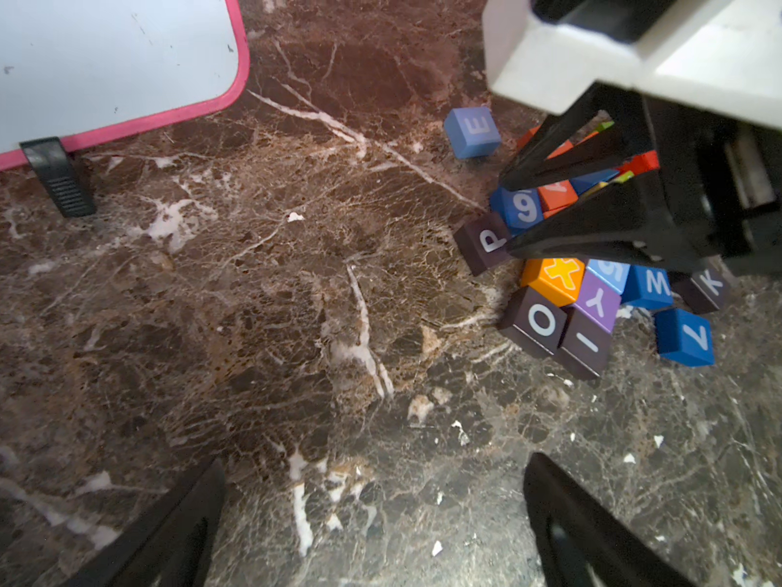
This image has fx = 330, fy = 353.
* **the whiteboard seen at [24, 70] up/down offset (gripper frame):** 0.101m up
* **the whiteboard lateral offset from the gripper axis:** 0.140m to the left
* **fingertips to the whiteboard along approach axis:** 0.092m
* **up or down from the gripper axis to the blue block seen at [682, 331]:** Down
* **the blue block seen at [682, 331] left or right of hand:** Right
